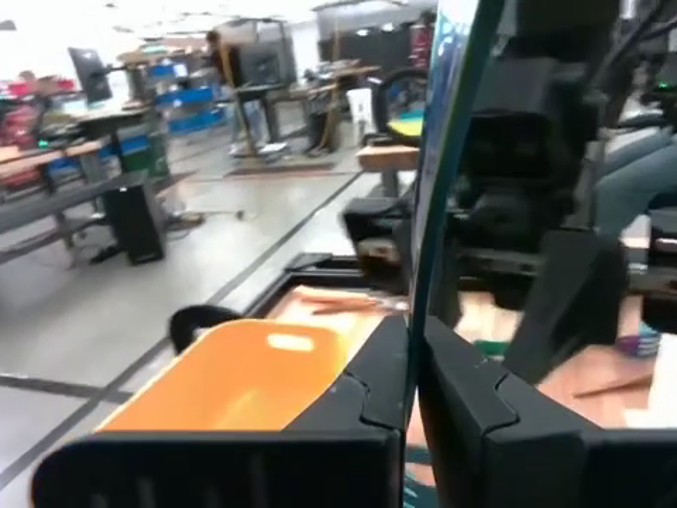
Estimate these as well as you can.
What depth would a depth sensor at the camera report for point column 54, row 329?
2.64m or so.
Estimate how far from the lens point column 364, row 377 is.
Point column 364, row 377 sits about 0.07m away.
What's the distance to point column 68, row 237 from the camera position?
Around 3.78m.
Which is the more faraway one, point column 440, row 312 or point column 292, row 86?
Point column 292, row 86 is the more distant one.
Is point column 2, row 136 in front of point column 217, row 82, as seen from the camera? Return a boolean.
True
